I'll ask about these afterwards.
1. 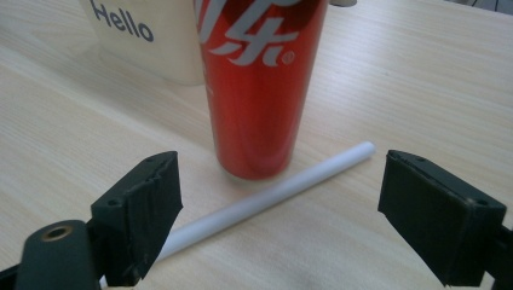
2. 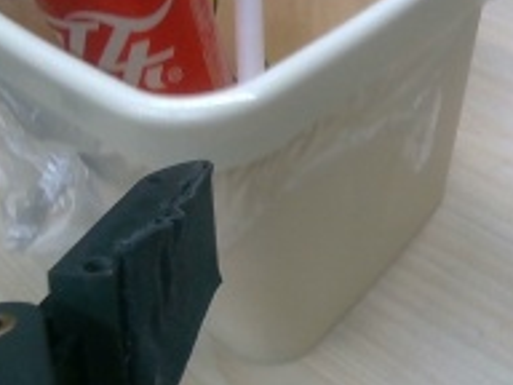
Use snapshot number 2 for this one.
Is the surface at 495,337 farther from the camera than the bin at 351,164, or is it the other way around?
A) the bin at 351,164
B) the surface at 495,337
B
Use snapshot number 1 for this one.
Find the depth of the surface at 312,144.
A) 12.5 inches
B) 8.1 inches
B
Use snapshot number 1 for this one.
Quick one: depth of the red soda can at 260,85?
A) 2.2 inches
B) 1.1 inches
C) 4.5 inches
C
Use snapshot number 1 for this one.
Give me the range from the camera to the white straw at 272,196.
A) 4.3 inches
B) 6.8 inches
B
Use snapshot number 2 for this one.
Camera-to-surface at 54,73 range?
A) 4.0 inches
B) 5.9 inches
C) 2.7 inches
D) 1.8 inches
B
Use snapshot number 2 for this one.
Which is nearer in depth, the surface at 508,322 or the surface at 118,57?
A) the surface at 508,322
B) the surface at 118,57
B
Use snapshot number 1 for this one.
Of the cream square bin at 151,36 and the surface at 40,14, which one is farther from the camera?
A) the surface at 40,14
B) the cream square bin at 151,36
A
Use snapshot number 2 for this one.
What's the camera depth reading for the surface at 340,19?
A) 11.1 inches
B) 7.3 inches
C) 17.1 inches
A
